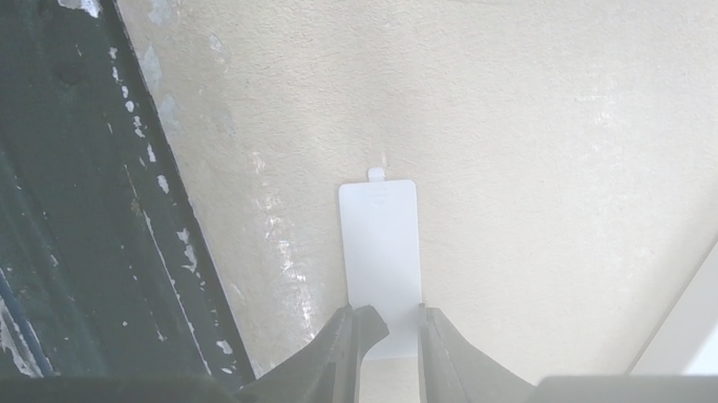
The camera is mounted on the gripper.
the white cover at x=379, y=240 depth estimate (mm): 147
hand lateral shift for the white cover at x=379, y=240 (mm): left by 4
